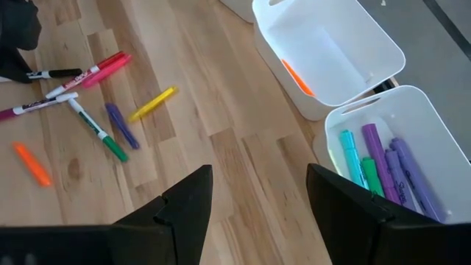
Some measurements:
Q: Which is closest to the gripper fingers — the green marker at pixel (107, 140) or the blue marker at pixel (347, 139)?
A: The blue marker
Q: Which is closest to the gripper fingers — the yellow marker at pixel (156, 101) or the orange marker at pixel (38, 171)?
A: The yellow marker
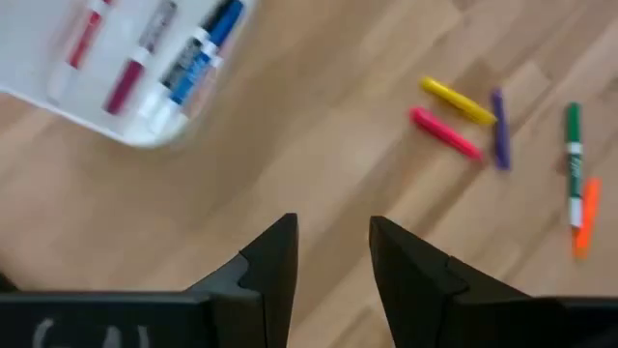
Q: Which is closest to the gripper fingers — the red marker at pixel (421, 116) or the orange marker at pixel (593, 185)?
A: The red marker
